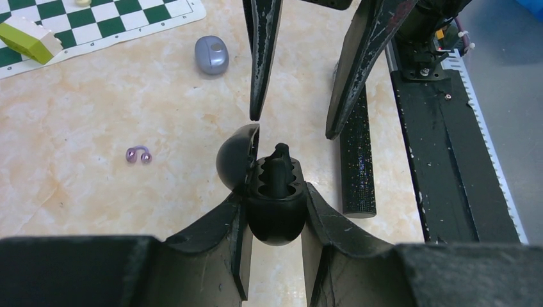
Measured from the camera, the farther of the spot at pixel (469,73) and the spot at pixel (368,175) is the spot at pixel (469,73).
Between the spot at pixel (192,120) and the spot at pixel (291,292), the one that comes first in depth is the spot at pixel (291,292).
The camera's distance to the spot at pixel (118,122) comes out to 372 millimetres.
